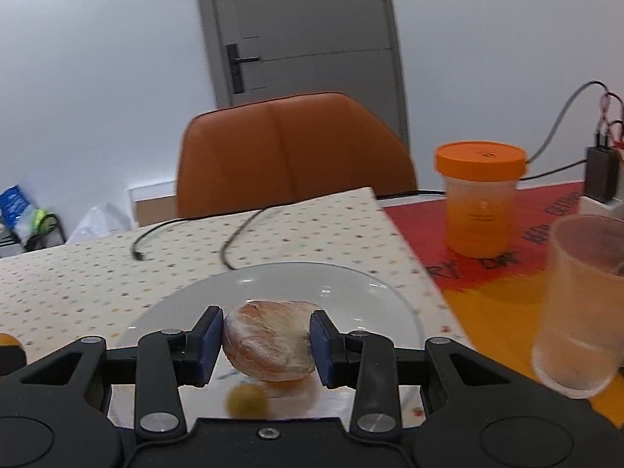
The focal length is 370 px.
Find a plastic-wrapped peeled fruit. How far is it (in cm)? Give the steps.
Pixel: (269, 341)
Opposite edges: (267, 384), (271, 300)
Size in the image = sqrt((271 - 267)^2 + (384 - 300)^2) = 84 px
Actual size: about 3.0 cm
Distance = focal length * actual size / size in the image = 370 * 3.0 / 84 = 13.2 cm
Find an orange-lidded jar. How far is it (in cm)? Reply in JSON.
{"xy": [479, 197], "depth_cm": 31.7}
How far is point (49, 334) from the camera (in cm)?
33.2
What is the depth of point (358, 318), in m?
0.26
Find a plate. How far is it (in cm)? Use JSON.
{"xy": [358, 292], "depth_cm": 27.4}
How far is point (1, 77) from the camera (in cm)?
152.4
